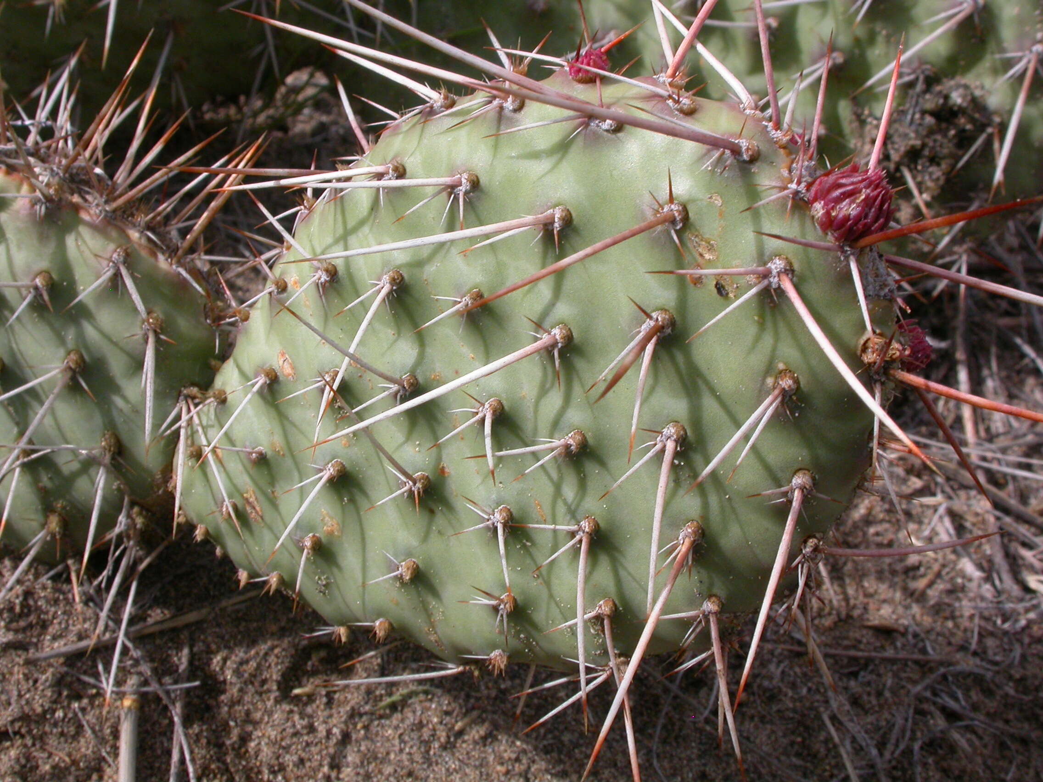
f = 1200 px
Input: How wide is the prickly pear cactus @ <535, 382> where the fingers would close on it? Tell me briefly.
Output: Best guess: 0.119 metres.
Input: I'd like the distance from the camera to the prickly pear cactus @ <535, 382>. Tell me briefly.
Output: Estimated at 0.245 metres.
Input: Hey, how wide's the red flower bud @ <851, 203>? Answer in a sentence.
Output: It measures about 0.015 metres.
Input: In the actual world, the prickly pear cactus @ <535, 382> is how far from the red flower bud @ <851, 203>? Tell me briefly.
Output: 0.071 metres or so.
